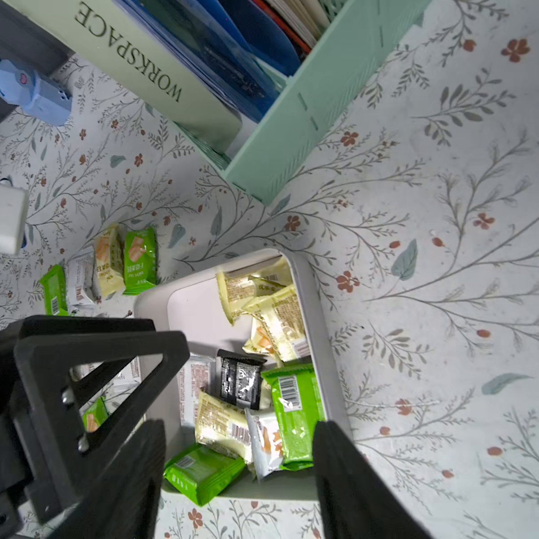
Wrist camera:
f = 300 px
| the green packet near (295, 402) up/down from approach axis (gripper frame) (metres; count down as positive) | 0.115 |
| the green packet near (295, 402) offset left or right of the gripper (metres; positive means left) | -0.043 |
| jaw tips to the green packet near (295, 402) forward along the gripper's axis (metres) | 0.110 |
